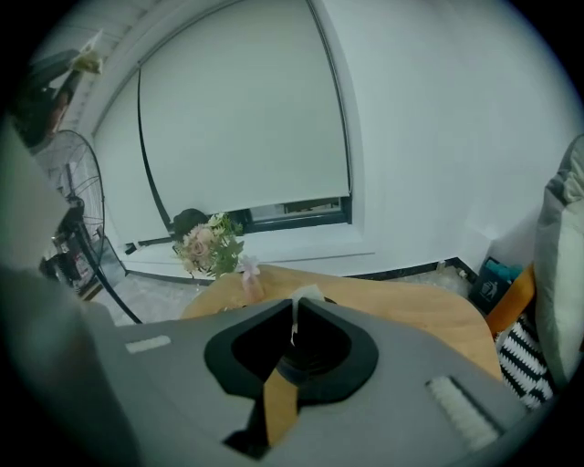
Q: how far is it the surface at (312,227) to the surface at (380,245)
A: Looks like 0.507 meters.
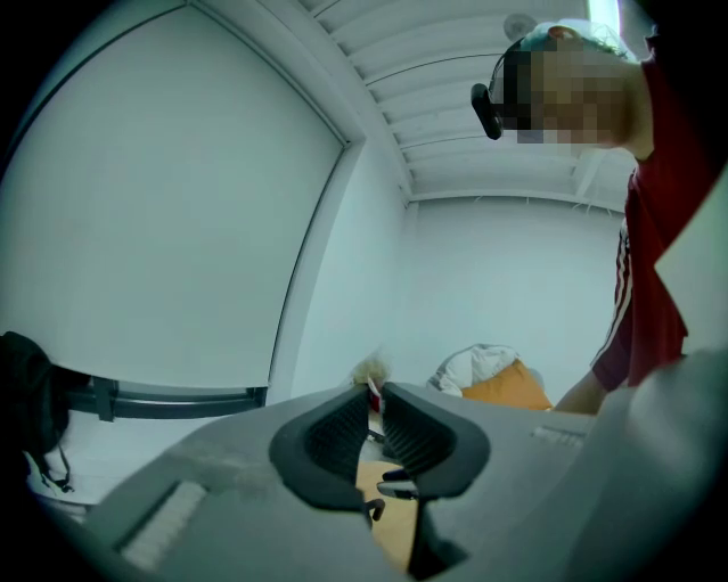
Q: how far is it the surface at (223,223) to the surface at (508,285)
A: Looks like 2.060 meters.
